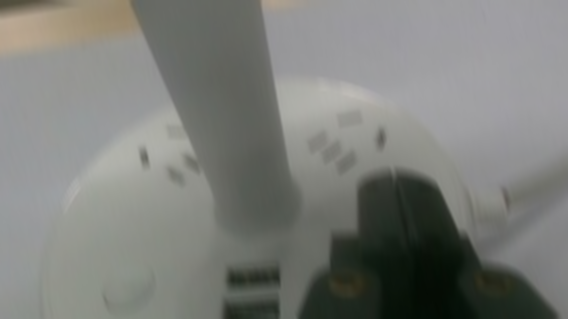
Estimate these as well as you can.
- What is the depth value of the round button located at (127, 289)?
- Approx. 4.2 inches
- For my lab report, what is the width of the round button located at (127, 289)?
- Approx. 0.5 inches
